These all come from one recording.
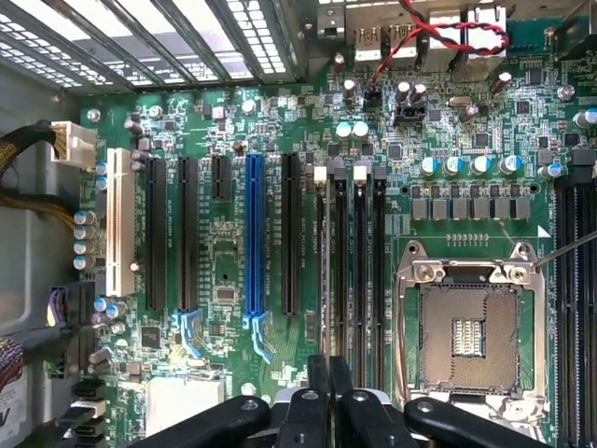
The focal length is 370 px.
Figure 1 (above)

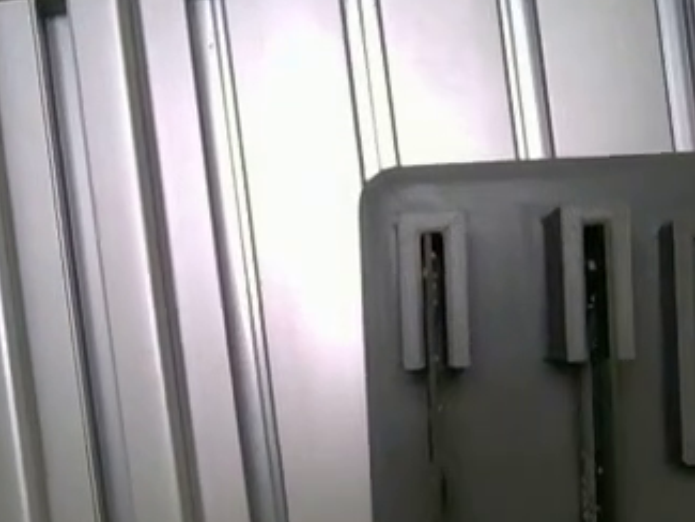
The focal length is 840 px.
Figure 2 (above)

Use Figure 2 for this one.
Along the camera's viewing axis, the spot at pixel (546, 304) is 20.5 centimetres out.
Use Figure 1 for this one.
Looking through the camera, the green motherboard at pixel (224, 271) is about 21.8 centimetres away.
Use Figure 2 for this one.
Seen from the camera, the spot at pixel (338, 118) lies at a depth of 22.0 centimetres.
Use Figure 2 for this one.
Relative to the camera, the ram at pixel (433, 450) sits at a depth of 19.9 centimetres.
